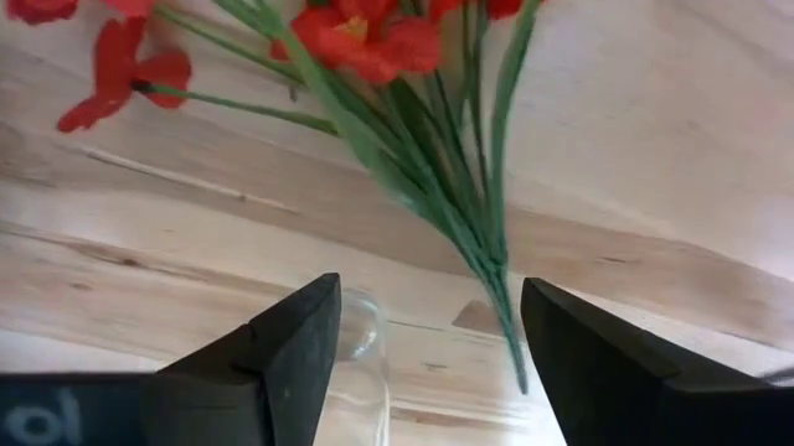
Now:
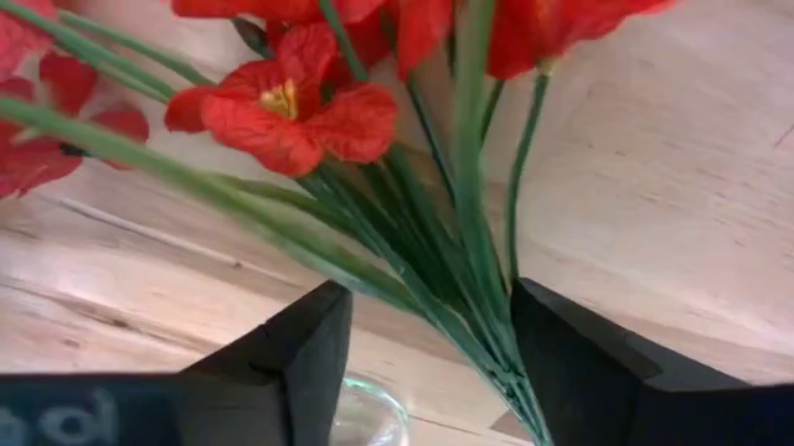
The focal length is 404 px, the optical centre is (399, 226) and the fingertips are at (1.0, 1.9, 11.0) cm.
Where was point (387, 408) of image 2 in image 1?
[370, 314]
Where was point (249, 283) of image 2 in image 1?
[252, 213]
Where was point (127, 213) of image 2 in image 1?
[142, 157]
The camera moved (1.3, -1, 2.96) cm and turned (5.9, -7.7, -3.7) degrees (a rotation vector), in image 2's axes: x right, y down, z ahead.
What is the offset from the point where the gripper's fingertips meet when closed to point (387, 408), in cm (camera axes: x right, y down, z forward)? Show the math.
In image 1: (370, 314)
Lens distortion: small
With the camera's turn undone = (370, 314) rotated by (-5.9, 7.7, 3.7) degrees = (417, 358)
Disparity in y = 358 - 408 = -50 px
Pixels from centre = 358 - 226 = 132 px
Depth = (focal length * move down - pixels from centre * move ahead) / disparity = (404 * (-1) - 132 * 2.96) / (-50) = (-404 - 390.72) / (-50) = -794.72 / (-50) = 15.9 cm
Right of the camera = (x - centre x) * depth / focal length = (387 - 399) * 15.9 / 404 = -0.5 cm
Down from the camera = (y - centre y) * depth / focal length = (408 - 226) * 15.9 / 404 = 7.2 cm
Offset = (right, down, depth) - fingertips = (-0.5, 7.2, 15.9) - (1.0, 1.9, 11.0) = (-1.5, 5.3, 4.9) cm
Between the fingers? no
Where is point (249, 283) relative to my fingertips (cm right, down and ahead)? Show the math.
In image 1: (252, 213)
Lens distortion: small
With the camera's turn undone = (252, 213) rotated by (-5.9, 7.7, 3.7) degrees = (311, 247)
Disparity in x = 311 - 249 = 62 px
Pixels from centre = 311 - 399 = -88 px
Depth = (focal length * move right - pixels from centre * move ahead) / disparity = (404 * 1.3 - (-88) * 2.96) / 62 = (525.2 - (-260.48)) / 62 = 785.68 / 62 = 12.7 cm
Right of the camera = (x - centre x) * depth / focal length = (249 - 399) * 12.7 / 404 = -4.7 cm
Down from the camera = (y - centre y) * depth / focal length = (283 - 226) * 12.7 / 404 = 1.8 cm
Offset = (right, down, depth) - fingertips = (-4.7, 1.8, 12.7) - (1.0, 1.9, 11.0) = (-5.7, -0.1, 1.7) cm
Between the fingers? no
